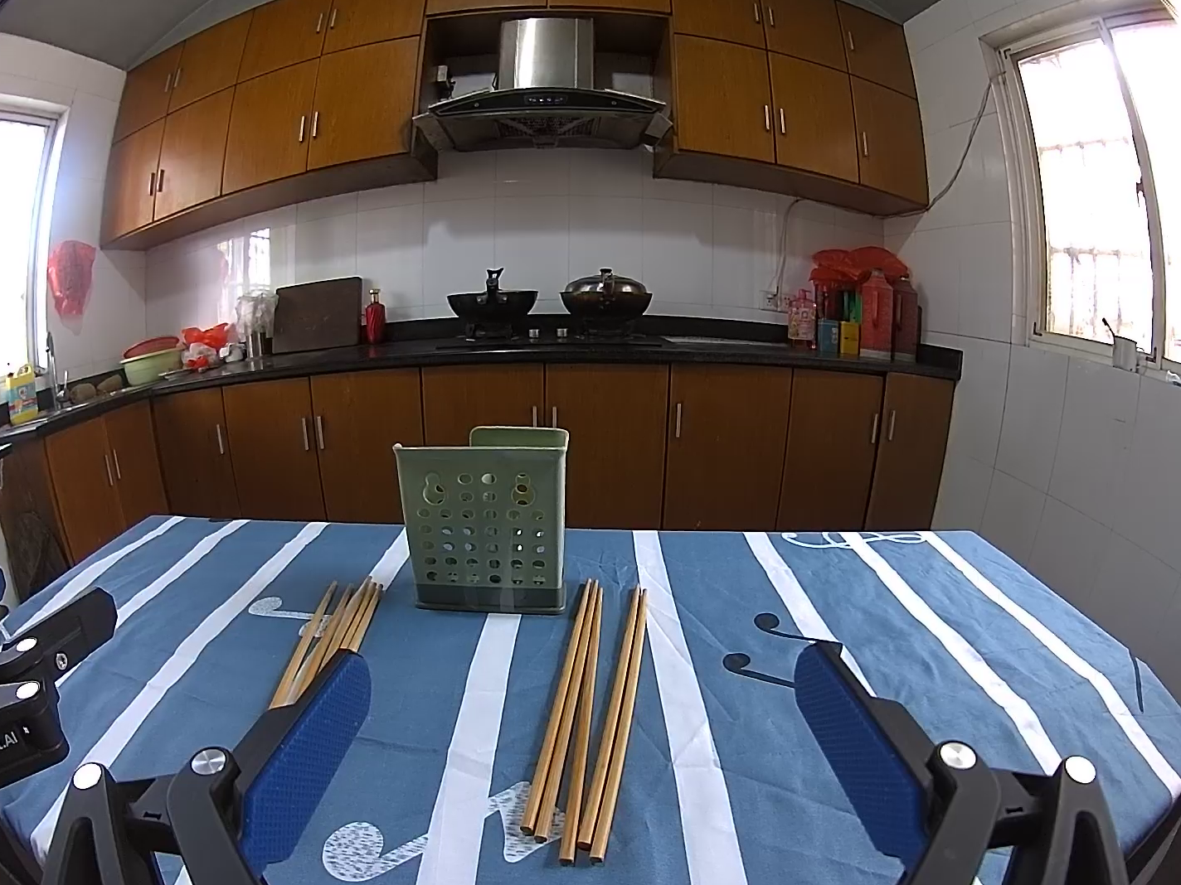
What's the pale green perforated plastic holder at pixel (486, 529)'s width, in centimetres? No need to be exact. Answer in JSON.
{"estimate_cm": 13}
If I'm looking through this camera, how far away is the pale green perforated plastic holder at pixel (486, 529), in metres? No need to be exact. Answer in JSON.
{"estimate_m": 0.40}
